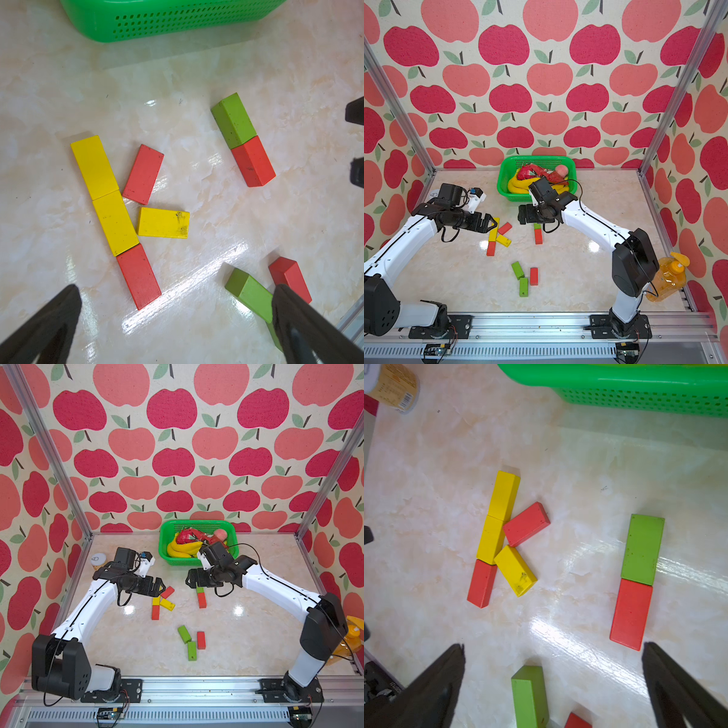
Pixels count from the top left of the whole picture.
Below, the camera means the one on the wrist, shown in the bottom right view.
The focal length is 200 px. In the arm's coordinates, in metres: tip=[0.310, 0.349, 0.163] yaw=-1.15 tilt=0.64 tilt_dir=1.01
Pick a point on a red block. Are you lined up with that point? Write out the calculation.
Red block: pixel (632, 613)
Where the gripper would land, going straight down: (602, 594)
Offset right in the image ≈ 0.033 m
Offset up in the image ≈ -0.009 m
Image right, in the arm's axes = (cos(yaw), sin(yaw)) = (cos(-1.15), sin(-1.15)) = (0.408, -0.913)
Image up, in the arm's axes = (-sin(yaw), cos(yaw)) = (0.913, 0.408)
Move = offset right * image right + offset up * image up = 0.033 * (0.408, -0.913) + (-0.009) * (0.913, 0.408) = (0.005, -0.034) m
Target = tip + move = (0.310, 0.349) + (0.005, -0.034) = (0.315, 0.315) m
Length of the move = sqrt(0.005^2 + (-0.034)^2) = 0.034 m
Lined up (within 0.02 m)? 0.034 >= 0.02, so no
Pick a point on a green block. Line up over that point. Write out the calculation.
Green block: pixel (643, 550)
Where the gripper would land, going straight down: (602, 594)
Offset right in the image ≈ 0.043 m
Offset up in the image ≈ 0.048 m
Image right, in the arm's axes = (cos(yaw), sin(yaw)) = (cos(-1.15), sin(-1.15)) = (0.408, -0.913)
Image up, in the arm's axes = (-sin(yaw), cos(yaw)) = (0.913, 0.408)
Move = offset right * image right + offset up * image up = 0.043 * (0.408, -0.913) + 0.048 * (0.913, 0.408) = (0.061, -0.020) m
Target = tip + move = (0.310, 0.349) + (0.061, -0.020) = (0.371, 0.329) m
Length of the move = sqrt(0.061^2 + (-0.020)^2) = 0.064 m
Lined up already (within 0.02 m)? 0.064 >= 0.02, so no
